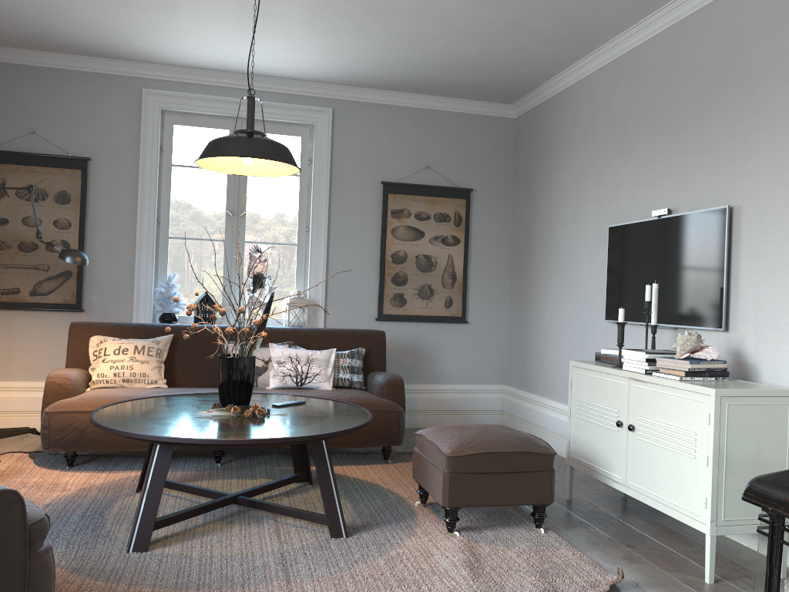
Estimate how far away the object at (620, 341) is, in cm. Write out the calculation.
Edge pixels: (621, 307), (621, 366)
True size ≈ 30.2 cm
Apparent size = 366 - 307 = 59 px
Focal length ≈ 680 px
Distance = focal length · true size / apparent size = 680 · 30.2 / 59 = 348.1 cm
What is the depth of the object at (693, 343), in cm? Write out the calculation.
Edge pixels: (674, 346), (716, 349)
True size ≈ 19.1 cm
Apparent size = √((716 - 674)² + (349 - 346)²) = 42 px
Distance = focal length · true size / apparent size = 680 · 19.1 / 42 = 309.2 cm
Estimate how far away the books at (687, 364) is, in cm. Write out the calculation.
Edge pixels: (656, 364), (727, 366)
True size ≈ 31.9 cm
Apparent size = √((727 - 656)² + (366 - 364)²) = 71 px
Distance = focal length · true size / apparent size = 680 · 31.9 / 71 = 305.5 cm
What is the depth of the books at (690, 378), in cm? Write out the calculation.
Edge pixels: (652, 375), (728, 377)
True size ≈ 34.3 cm
Apparent size = √((728 - 652)² + (377 - 375)²) = 76 px
Distance = focal length · true size / apparent size = 680 · 34.3 / 76 = 306.9 cm
